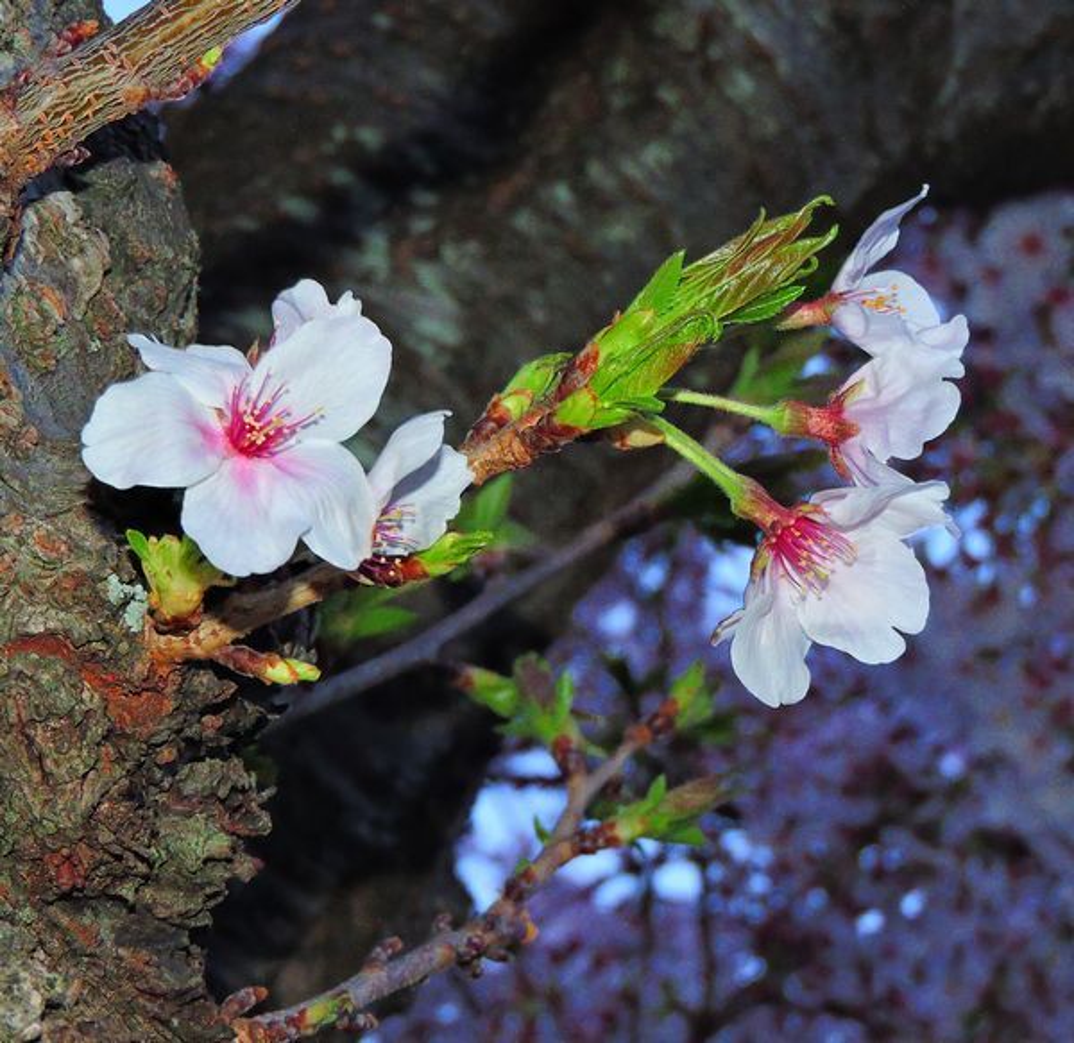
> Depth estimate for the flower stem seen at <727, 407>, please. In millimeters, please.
262 millimeters
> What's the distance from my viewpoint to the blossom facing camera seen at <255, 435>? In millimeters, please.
240 millimeters
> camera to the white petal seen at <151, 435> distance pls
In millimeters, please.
235 millimeters
